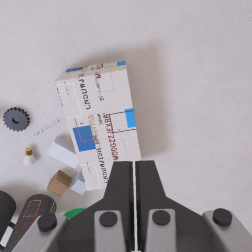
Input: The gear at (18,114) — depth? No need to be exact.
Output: 454 mm
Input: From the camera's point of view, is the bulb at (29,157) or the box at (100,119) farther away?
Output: the bulb
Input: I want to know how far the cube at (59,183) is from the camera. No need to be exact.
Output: 494 mm
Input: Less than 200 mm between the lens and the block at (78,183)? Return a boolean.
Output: false
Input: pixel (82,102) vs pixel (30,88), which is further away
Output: pixel (30,88)
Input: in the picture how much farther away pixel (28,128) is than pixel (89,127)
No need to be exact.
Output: 77 mm
